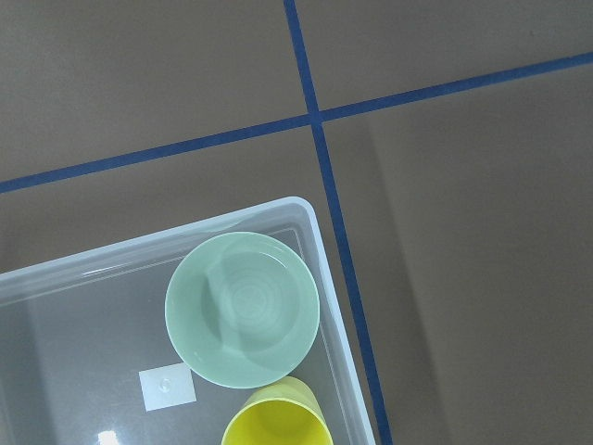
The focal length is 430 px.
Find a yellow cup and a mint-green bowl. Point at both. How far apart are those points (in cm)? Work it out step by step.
Yellow cup: pixel (281, 414), depth ≈ 36.7 cm
Mint-green bowl: pixel (242, 301), depth ≈ 37.2 cm
Difference in the image plane ≈ 10.1 cm
Depth difference = 37.2 − 36.7 = 0.5 cm
Straight-line distance = √(difference in the image plane² + depth difference²) = √(10.1² + 0.5²) = 10.1 cm
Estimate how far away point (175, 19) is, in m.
0.385
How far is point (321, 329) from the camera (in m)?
0.376
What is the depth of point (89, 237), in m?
0.378
